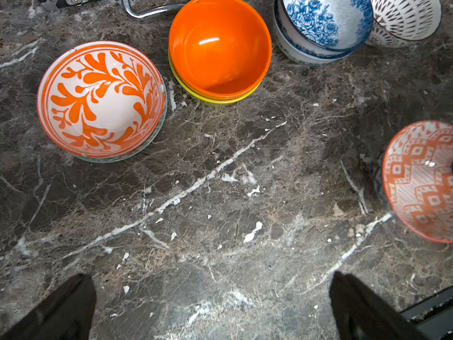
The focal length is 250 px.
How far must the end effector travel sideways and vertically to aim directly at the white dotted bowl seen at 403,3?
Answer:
10.7 inches right / 3.9 inches up
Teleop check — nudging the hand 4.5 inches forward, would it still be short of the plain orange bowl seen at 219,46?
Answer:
yes
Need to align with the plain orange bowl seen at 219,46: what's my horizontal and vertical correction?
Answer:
0.3 inches right / 2.1 inches up
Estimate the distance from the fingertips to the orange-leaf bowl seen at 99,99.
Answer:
about 9.4 inches
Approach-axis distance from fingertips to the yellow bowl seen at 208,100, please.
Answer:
about 7.6 inches
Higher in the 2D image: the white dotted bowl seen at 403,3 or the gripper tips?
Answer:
the white dotted bowl seen at 403,3
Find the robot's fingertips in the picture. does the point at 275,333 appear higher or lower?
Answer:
lower
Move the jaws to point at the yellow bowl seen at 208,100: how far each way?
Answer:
0.1 inches left / 0.4 inches up
